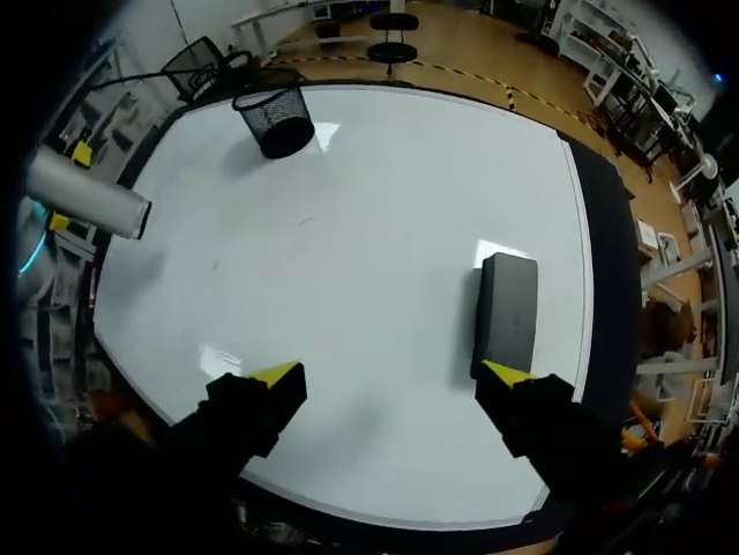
The cup near (275, 119) appears at a camera distance of 21 centimetres.
From where the picture was taken, the spot at pixel (213, 357) is about 21 centimetres away.
Along the camera's viewing axis, the eraser near (508, 313) is 18 centimetres out.
